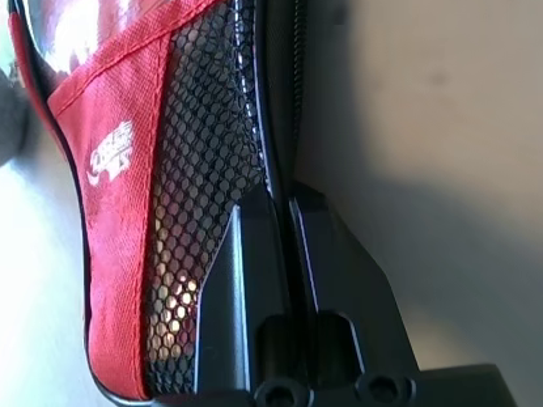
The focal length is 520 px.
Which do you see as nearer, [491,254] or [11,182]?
[491,254]

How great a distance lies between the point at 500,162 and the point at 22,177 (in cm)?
28.8

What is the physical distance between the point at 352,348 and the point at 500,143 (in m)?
0.07

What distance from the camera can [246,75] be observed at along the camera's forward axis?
0.442 feet

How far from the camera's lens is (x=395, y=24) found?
14.0cm

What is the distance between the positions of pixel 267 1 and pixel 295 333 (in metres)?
0.09

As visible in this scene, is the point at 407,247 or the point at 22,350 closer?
the point at 407,247

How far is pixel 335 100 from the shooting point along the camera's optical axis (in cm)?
15.6

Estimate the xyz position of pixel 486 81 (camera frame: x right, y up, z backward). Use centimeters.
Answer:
(5.3, 3.0, -12.4)

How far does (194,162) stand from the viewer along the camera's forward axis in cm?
15.2

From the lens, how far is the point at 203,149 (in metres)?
0.15

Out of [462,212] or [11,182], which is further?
[11,182]

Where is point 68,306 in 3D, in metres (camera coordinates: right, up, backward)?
(-0.108, -0.055, -0.280)

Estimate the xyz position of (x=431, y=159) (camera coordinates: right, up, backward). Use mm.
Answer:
(43, 12, -137)

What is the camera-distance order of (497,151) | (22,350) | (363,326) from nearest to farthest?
(363,326) → (497,151) → (22,350)

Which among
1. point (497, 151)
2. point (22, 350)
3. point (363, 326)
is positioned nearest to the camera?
point (363, 326)

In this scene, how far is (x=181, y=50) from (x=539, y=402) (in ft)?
0.45

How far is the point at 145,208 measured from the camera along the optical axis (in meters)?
0.17

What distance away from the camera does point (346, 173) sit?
0.510ft

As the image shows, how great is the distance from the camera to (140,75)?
0.17m

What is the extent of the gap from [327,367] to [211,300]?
0.03 m

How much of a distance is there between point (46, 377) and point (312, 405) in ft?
0.90

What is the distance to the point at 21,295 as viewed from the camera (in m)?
0.32
